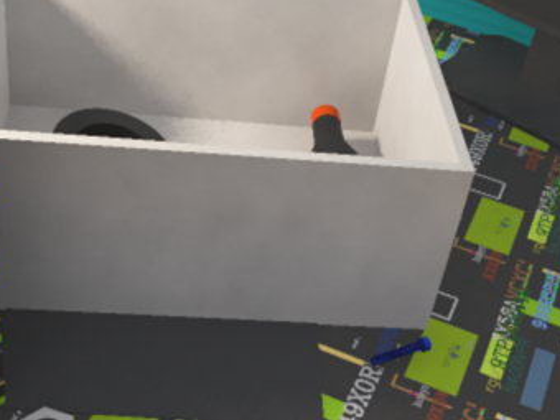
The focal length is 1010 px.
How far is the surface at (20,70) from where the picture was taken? 101 cm
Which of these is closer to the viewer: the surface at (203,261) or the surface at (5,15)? the surface at (203,261)
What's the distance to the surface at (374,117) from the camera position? 107 cm
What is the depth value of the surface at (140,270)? 80 cm
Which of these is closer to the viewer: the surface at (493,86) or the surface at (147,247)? the surface at (147,247)
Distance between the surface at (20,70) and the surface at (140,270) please 32 cm
